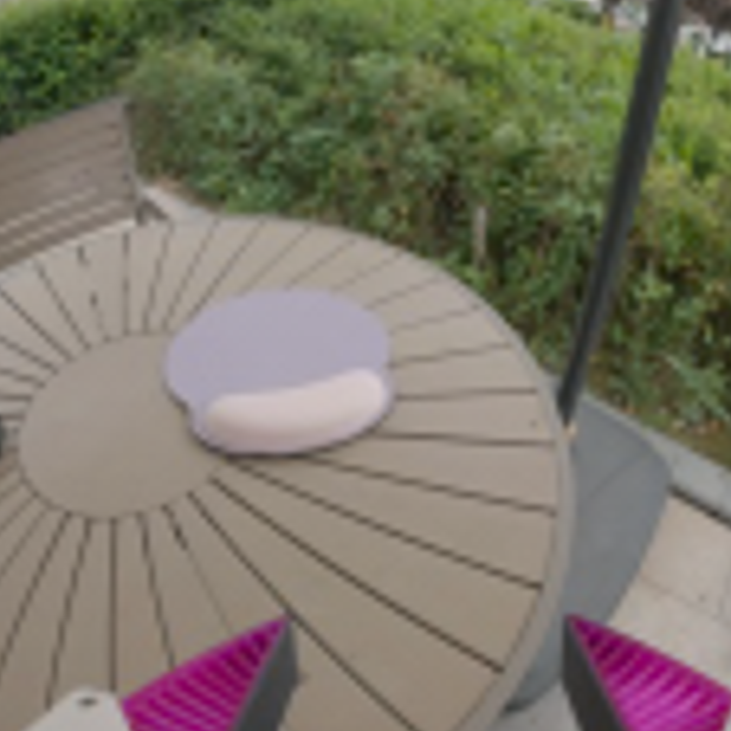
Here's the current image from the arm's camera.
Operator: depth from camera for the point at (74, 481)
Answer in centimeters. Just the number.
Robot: 44.4
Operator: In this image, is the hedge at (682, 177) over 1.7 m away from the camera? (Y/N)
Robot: N
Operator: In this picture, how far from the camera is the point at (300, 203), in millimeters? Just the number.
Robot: 2350
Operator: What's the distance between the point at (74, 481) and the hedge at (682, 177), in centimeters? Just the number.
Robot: 152.4
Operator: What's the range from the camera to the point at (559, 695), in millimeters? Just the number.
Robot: 947
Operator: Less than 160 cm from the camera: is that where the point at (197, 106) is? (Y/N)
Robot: N
